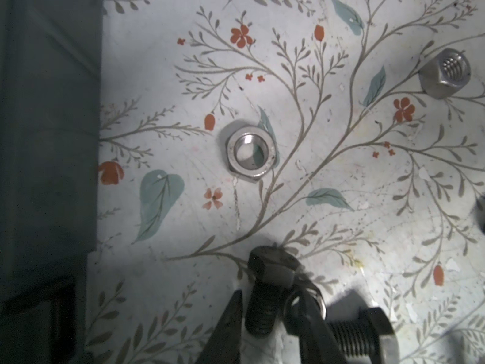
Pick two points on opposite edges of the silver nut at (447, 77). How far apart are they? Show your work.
True size ≈ 2.3 cm
Edge pixels: (432, 58), (457, 90)
Size in the image = √((457 − 432)² + (90 − 58)²) = 41 px
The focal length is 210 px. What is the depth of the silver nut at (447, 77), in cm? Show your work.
Depth = focal length × true size ÷ size in the image = 210 × 2.3 ÷ 41 = 11.8 cm
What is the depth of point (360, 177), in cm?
11.9
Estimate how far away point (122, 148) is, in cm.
10.2
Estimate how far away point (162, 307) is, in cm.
9.6
